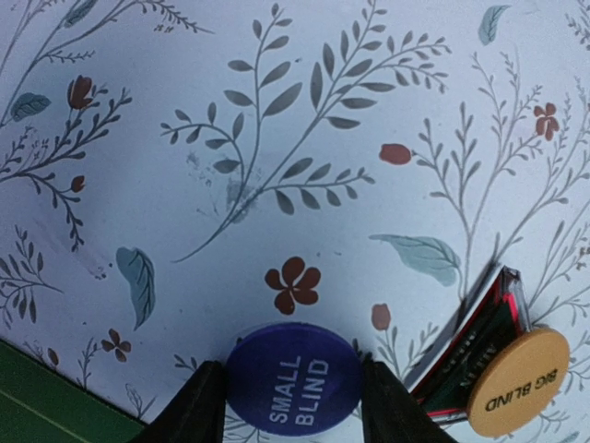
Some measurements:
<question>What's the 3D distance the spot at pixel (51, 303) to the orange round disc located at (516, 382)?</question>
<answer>173 millimeters.</answer>
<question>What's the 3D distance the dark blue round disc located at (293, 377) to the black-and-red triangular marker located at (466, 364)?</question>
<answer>59 millimeters.</answer>
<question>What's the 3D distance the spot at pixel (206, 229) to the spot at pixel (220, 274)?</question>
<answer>14 millimeters.</answer>
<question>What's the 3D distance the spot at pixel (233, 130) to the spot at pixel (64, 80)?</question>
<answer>66 millimeters.</answer>
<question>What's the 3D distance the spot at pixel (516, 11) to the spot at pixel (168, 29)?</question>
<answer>120 millimeters.</answer>
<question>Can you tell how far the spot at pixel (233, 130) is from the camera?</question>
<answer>84 millimeters.</answer>
